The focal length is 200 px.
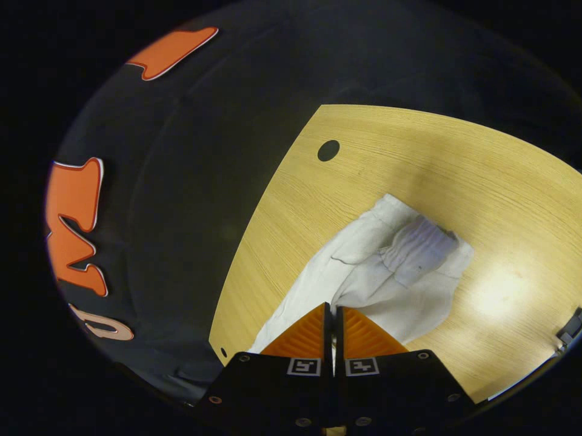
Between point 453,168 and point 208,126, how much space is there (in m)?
0.444

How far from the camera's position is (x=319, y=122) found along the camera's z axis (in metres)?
0.450

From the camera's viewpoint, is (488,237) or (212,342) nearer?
(488,237)

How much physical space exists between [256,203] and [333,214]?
268mm

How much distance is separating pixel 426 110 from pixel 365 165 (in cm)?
45.7

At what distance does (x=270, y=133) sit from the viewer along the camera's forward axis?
441 mm

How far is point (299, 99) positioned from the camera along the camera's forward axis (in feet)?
1.384

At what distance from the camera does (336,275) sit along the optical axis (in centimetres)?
27.6

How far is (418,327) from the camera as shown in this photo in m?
0.149

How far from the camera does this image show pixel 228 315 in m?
0.526

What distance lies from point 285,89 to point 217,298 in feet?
2.413

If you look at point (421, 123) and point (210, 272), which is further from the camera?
point (210, 272)

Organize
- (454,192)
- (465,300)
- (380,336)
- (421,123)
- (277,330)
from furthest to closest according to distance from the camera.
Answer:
(277,330) → (421,123) → (454,192) → (465,300) → (380,336)

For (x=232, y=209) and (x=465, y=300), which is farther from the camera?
(x=232, y=209)

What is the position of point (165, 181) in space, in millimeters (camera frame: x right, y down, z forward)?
(-269, -85, 343)

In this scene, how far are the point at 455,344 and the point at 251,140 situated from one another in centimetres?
56.7

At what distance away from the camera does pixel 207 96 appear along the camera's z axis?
0.290 metres

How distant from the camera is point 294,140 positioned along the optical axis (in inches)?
19.72

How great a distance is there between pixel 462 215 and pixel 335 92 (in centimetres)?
50.6

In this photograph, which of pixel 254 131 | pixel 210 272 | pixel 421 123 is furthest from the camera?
pixel 210 272

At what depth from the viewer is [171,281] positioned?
464 millimetres

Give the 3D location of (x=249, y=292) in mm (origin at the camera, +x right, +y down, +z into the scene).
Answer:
(-114, 214, 461)

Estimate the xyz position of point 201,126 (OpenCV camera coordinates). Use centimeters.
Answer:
(-19.3, -20.6, 32.7)
